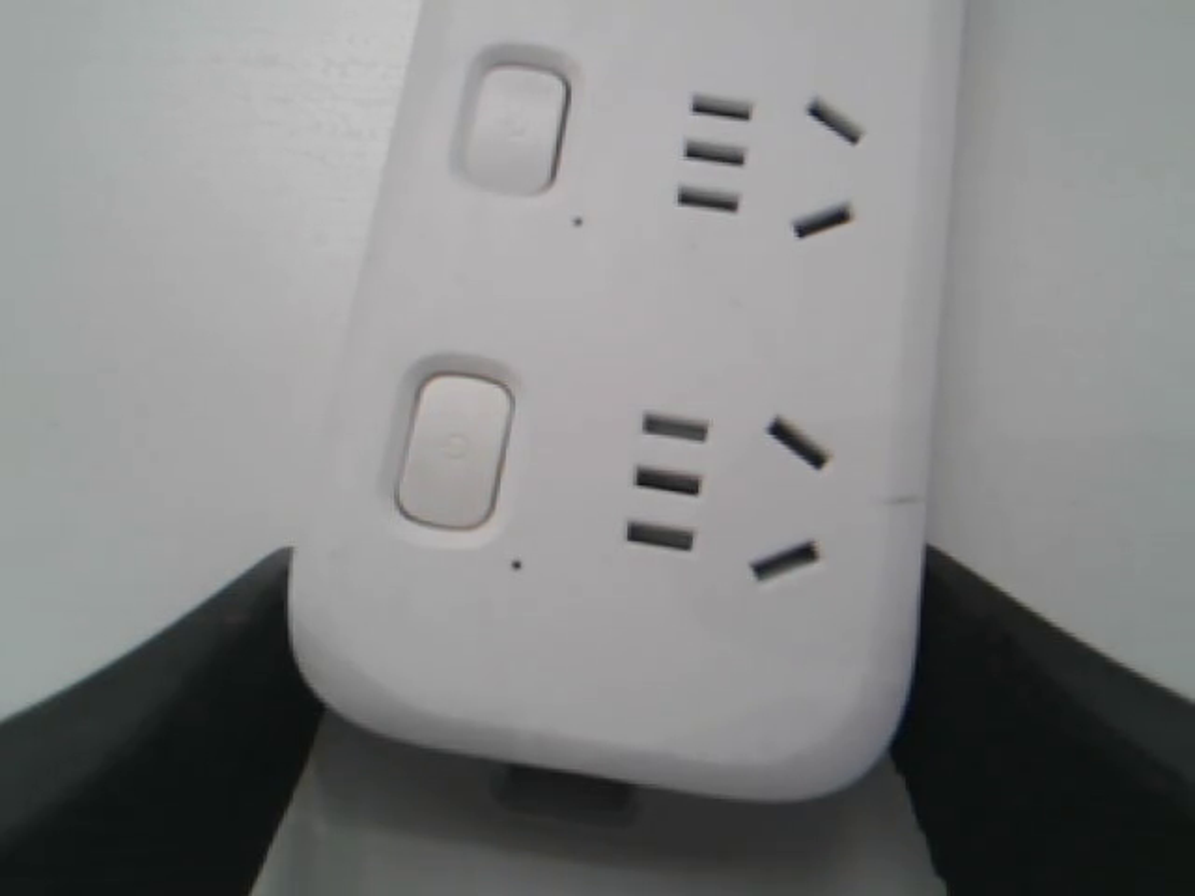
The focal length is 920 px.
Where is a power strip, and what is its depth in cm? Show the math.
Position in the image: (617, 674)
Endpoints: (344, 365), (931, 406)
Size in the image = √((931 - 344)² + (406 - 365)²) = 588 px
True size ≈ 6.5 cm
Distance from the camera = focal length · true size / size in the image = 920 · 6.5 / 588 = 10.2 cm
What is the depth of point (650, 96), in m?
0.11
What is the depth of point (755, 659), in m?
0.09
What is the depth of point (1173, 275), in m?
0.14
